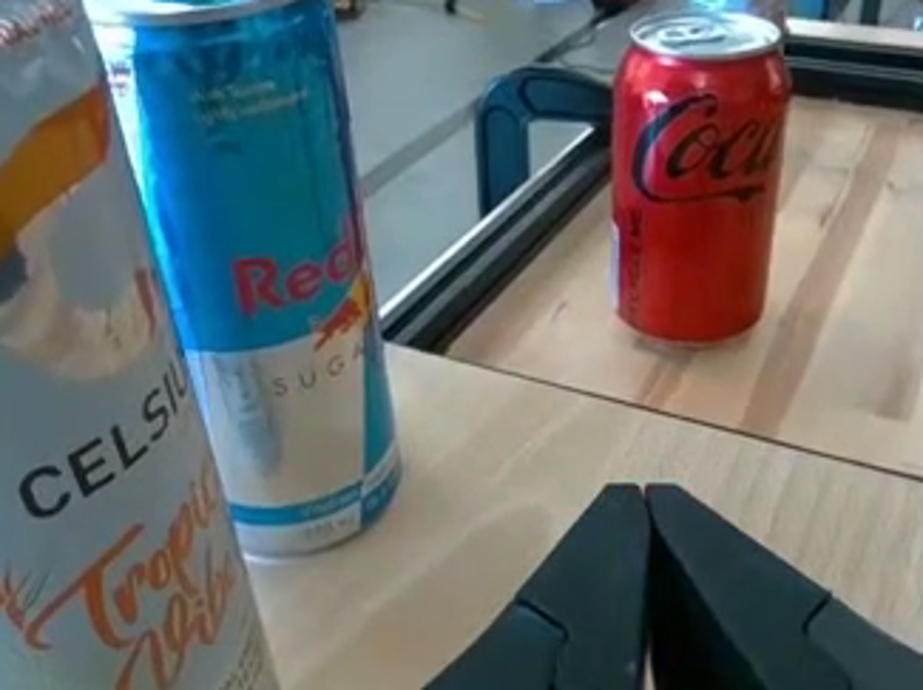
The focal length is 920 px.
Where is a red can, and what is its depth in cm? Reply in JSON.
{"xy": [705, 78], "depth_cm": 32.0}
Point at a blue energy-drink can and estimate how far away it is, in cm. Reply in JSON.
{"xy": [211, 18], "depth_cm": 16.3}
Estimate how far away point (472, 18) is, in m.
3.906
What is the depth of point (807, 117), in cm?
59.9
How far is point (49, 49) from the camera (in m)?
0.111
